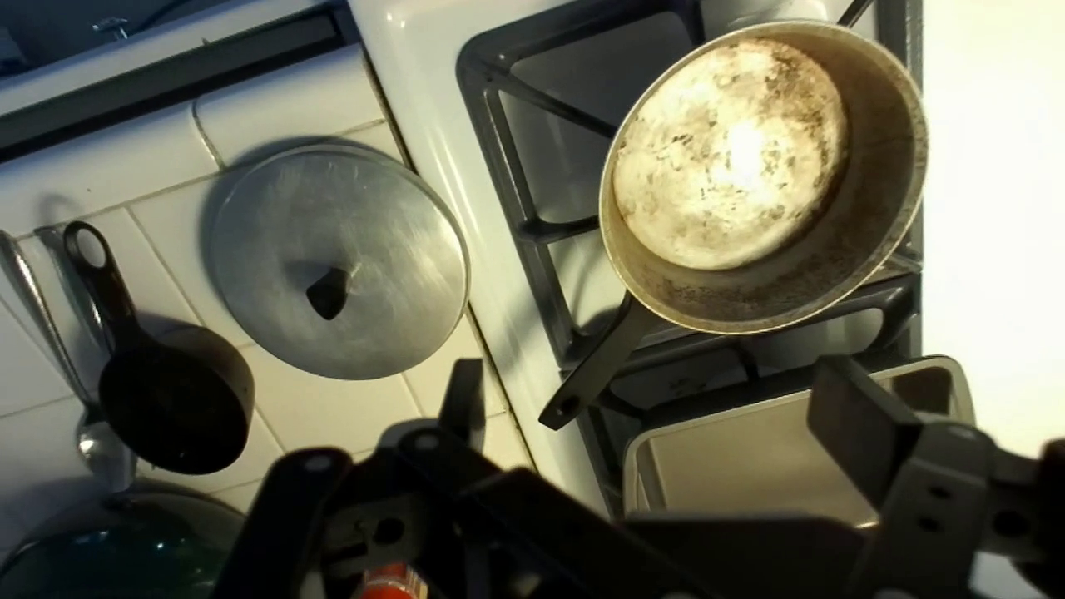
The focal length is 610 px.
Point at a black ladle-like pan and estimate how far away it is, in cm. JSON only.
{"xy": [175, 407], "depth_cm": 40.6}
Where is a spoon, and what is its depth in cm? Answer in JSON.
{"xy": [50, 324], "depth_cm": 40.3}
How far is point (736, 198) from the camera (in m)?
0.363
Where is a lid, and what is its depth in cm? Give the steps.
Position in the image: (365, 225)
Edges: (292, 149), (383, 377)
Size in the image = sqrt((383 - 292)**2 + (377 - 149)**2) = 245 px
Actual size ~ 15.5 cm
Depth = focal length * actual size / size in the image = 610 * 15.5 / 245 = 38.6 cm
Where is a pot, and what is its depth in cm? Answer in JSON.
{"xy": [740, 157], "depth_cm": 35.0}
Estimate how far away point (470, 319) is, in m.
0.426
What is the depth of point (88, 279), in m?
0.350
